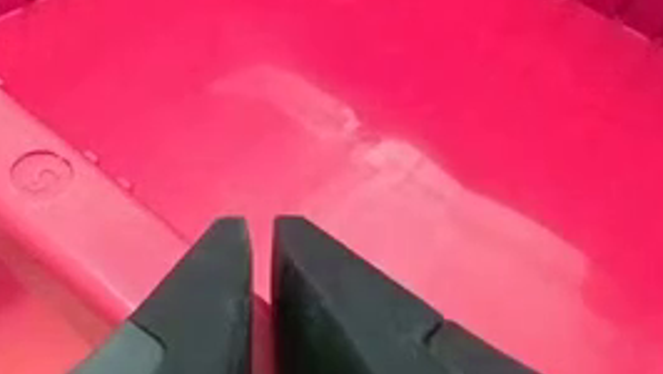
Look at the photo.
Can you tell how far the spot at pixel [140, 312] is from the camera, in cm? Roughly is fine. Digits only.

7

How much farther from the camera is the spot at pixel [497, 233] than the spot at pixel [188, 268], in cm? Roughly is fine. Digits only.

22

What distance is the spot at pixel [3, 110] from the camera at, in cm? Roughly is fine. Digits only.

11

Estimate depth: the spot at pixel [238, 223]. Use cm. Roughly is fine. Digits only.

10

Between the spot at pixel [238, 223] and the spot at pixel [140, 312], what's the distance, in cm? Roughly is fine. Digits only.

3

If I'm looking through this camera, how far away is the spot at pixel [178, 273], in cm? Roughly is fine. Digits only.

9

